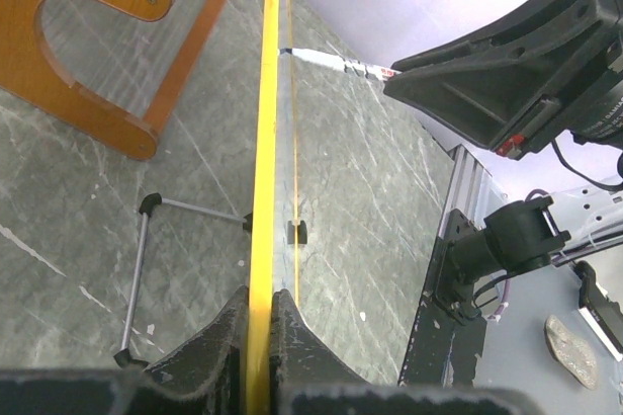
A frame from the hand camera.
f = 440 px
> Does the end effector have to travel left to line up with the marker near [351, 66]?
no
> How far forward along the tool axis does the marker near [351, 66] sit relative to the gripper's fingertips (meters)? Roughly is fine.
0.19
